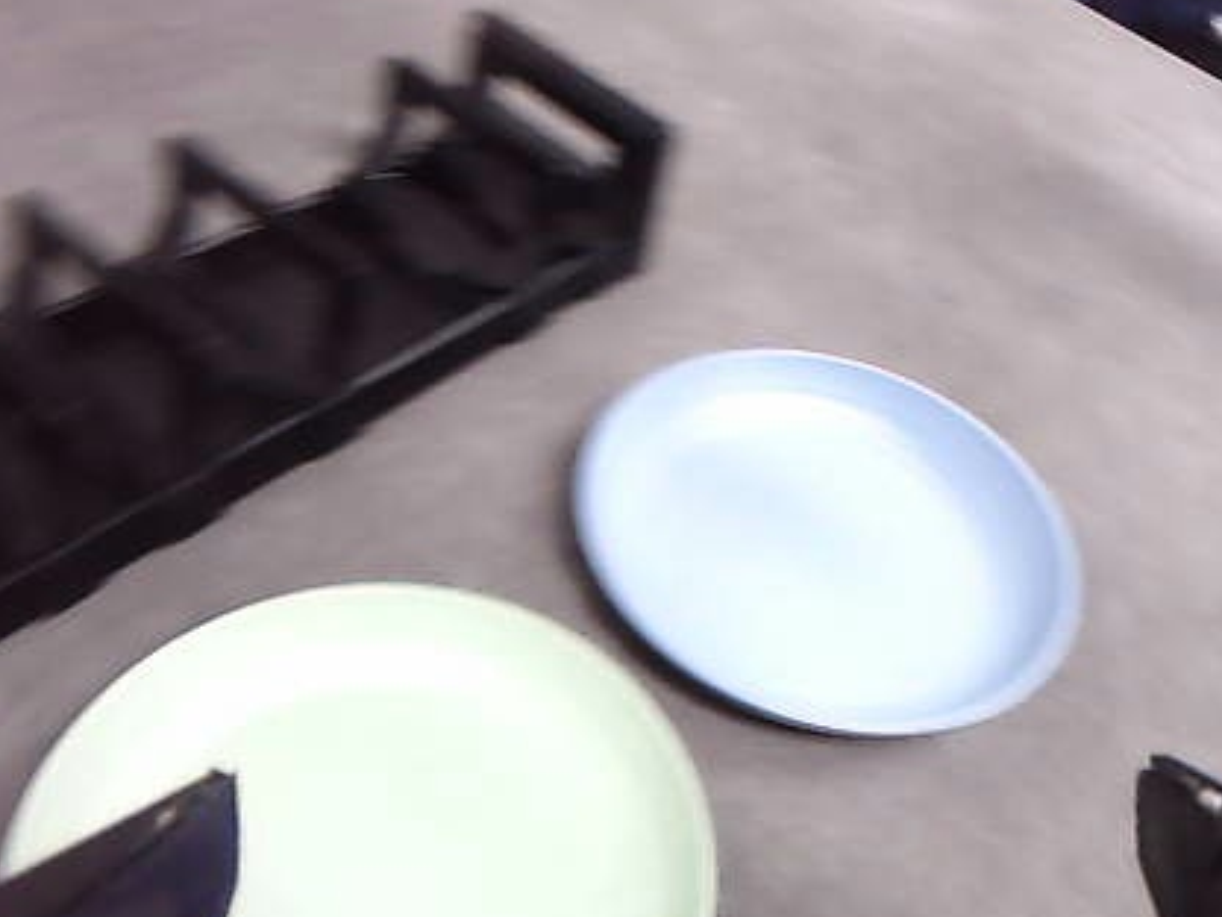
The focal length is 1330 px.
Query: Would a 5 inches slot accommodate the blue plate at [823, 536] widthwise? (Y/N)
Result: N
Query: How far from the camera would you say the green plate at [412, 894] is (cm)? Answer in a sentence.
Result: The green plate at [412, 894] has a depth from the camera of 40.9 centimeters.
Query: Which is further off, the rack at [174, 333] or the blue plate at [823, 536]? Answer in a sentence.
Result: Of the rack at [174, 333] and the blue plate at [823, 536], the more remote from the camera is the blue plate.
